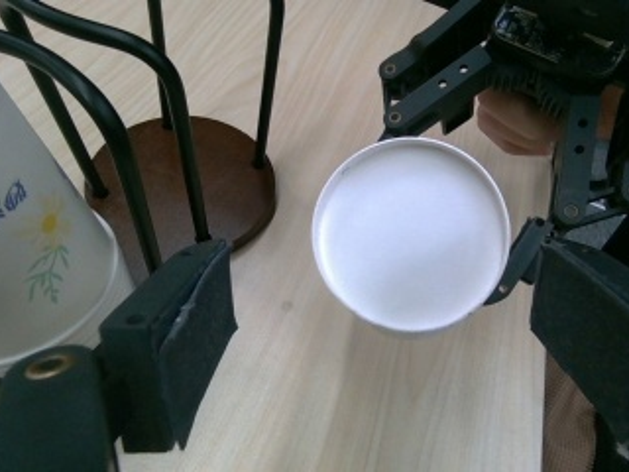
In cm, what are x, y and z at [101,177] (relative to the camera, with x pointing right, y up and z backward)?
(-12.1, 3.3, -25.1)

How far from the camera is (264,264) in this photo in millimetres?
247

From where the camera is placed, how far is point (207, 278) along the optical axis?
0.279ft

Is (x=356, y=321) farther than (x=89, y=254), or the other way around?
(x=356, y=321)

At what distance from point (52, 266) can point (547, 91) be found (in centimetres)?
18.9

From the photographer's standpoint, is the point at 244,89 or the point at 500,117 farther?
the point at 244,89

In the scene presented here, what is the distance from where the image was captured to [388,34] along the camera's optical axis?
404 mm

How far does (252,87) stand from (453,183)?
254 mm

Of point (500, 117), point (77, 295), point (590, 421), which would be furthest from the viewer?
point (590, 421)

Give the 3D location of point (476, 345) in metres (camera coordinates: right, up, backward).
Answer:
(0.093, -0.062, -0.237)

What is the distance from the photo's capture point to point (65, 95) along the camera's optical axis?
11.70 inches

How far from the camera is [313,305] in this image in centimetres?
23.7

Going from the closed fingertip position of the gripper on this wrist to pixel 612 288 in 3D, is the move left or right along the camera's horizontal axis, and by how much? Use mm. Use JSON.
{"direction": "right", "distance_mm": 33}

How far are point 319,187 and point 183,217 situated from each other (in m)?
0.090

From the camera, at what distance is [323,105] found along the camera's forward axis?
33.2 centimetres

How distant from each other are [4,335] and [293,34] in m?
0.328

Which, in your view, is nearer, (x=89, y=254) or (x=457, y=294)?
(x=457, y=294)

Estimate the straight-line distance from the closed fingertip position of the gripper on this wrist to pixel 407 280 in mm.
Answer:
9

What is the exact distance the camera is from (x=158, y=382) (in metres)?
0.066

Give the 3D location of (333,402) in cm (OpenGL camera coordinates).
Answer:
(0.9, -8.2, -21.0)

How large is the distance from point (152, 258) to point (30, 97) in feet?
0.625

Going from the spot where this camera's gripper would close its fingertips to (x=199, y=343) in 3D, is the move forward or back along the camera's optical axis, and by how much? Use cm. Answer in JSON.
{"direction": "back", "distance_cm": 3.2}

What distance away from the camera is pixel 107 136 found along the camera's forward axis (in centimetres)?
12.9

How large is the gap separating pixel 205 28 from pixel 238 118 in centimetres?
11.2

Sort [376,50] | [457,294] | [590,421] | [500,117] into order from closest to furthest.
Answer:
1. [457,294]
2. [500,117]
3. [590,421]
4. [376,50]

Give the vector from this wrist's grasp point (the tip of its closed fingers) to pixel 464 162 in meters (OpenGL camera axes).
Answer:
(0.024, 0.028, -0.003)

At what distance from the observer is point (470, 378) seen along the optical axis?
0.225m
